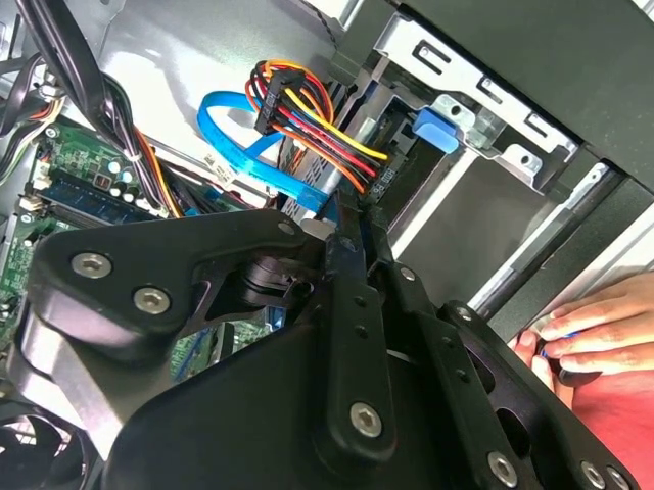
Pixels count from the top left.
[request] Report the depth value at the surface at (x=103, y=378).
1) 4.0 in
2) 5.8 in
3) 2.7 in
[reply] 3
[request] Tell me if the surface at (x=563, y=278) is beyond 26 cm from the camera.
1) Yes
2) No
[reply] 2
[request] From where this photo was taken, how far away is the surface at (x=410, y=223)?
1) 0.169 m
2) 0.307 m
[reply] 1
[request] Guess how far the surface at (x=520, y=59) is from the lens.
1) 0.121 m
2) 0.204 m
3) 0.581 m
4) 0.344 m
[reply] 1
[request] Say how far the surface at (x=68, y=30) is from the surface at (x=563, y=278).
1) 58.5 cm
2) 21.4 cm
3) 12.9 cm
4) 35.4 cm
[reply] 2
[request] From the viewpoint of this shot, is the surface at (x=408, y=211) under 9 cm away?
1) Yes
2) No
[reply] 2
